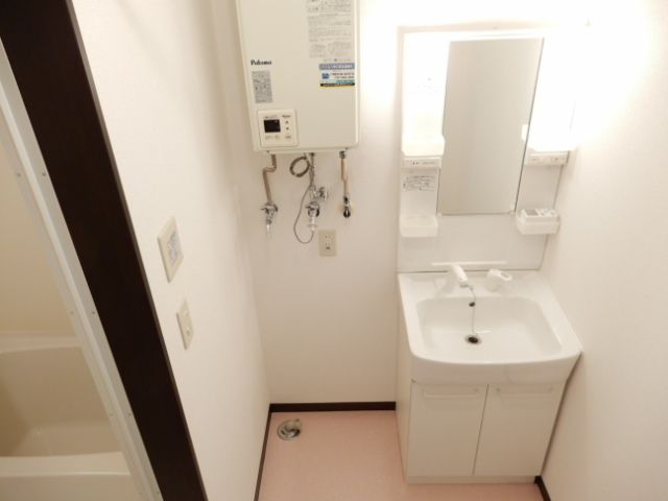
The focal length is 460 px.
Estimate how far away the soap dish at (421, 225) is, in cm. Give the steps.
Endpoints: (399, 227), (438, 226)
True span ≈ 15.6 cm
Apparent span = √((438 - 399)² + (227 - 226)²) = 39 px
Distance = focal length · true span / apparent span = 460 · 15.6 / 39 = 184.0 cm
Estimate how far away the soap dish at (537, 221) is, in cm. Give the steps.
Endpoints: (514, 221), (559, 221)
True span ≈ 17.7 cm
Apparent span = 559 - 514 = 45 px
Distance = focal length · true span / apparent span = 460 · 17.7 / 45 = 180.9 cm
